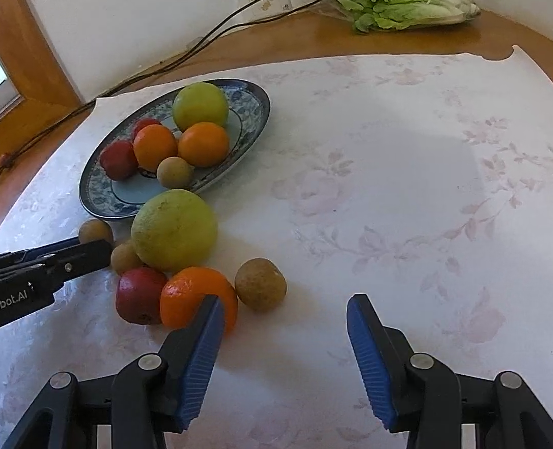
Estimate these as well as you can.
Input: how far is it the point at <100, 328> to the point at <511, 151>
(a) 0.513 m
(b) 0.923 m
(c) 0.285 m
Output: c
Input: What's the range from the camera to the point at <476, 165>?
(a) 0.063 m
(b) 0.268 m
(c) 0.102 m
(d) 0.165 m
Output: d
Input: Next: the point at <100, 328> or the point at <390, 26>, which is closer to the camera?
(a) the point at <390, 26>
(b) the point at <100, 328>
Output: b
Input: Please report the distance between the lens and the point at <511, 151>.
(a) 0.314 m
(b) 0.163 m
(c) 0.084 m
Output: b
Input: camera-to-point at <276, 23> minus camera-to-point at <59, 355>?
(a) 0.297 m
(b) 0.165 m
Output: a
